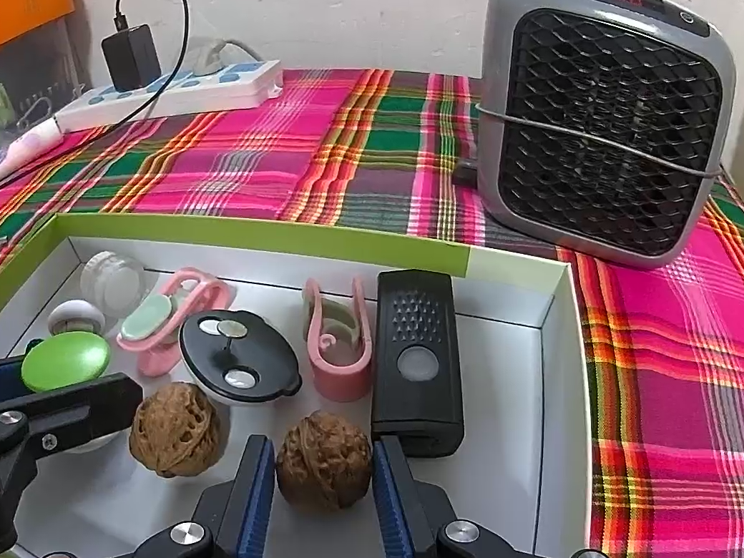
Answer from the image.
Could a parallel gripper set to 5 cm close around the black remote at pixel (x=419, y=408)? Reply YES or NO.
YES.
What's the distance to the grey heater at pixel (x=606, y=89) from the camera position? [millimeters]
About 124 mm from the camera.
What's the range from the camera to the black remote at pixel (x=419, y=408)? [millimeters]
Depth: 121 mm.
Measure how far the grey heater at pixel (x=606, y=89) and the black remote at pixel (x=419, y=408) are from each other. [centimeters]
The distance is about 14 cm.
